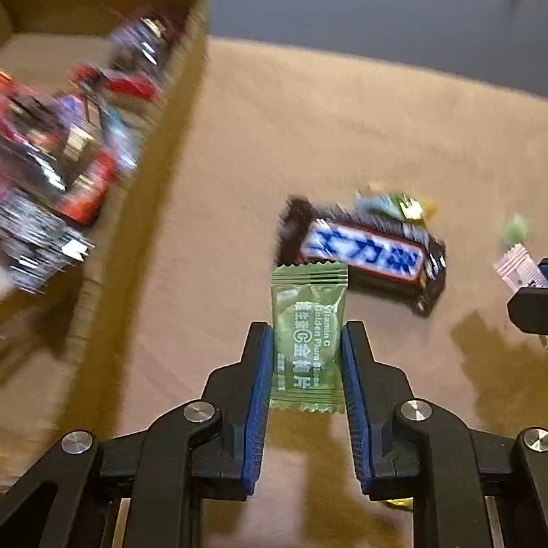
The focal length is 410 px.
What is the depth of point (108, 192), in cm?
13.3
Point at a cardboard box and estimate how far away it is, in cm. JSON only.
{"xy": [38, 16], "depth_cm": 20.6}
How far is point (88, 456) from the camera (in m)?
0.061
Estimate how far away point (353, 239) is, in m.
0.171
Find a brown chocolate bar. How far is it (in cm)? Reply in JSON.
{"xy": [393, 257], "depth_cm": 17.2}
